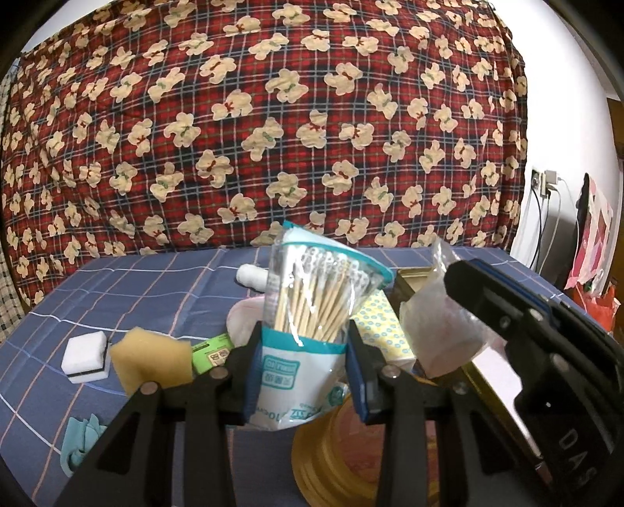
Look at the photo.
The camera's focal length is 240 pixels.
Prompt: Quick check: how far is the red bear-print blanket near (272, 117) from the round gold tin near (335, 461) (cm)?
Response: approx. 46.8 cm

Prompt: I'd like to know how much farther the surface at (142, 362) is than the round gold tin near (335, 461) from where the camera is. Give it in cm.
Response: approx. 4.4 cm

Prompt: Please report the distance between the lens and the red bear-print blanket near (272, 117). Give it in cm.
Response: approx. 36.8 cm

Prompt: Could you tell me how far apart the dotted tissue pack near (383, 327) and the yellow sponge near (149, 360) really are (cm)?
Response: approx. 18.8 cm

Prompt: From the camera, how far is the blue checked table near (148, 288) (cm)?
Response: approx. 33.3 cm

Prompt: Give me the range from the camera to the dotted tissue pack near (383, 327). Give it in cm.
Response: approx. 19.0 cm

